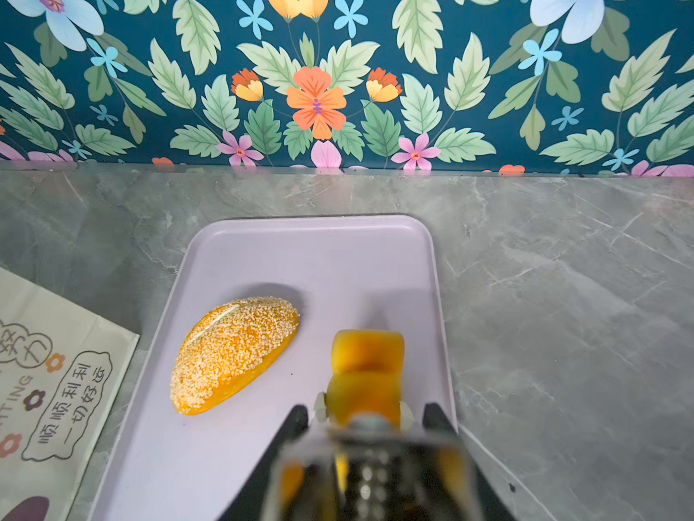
Q1. Is it false that the oval seeded roll sits right of the photo's centre?
A1. yes

Q2. Stitching this image onto the left end of a panorama, would the oval seeded roll sit nearer the stitch line than the far edge?
A2. no

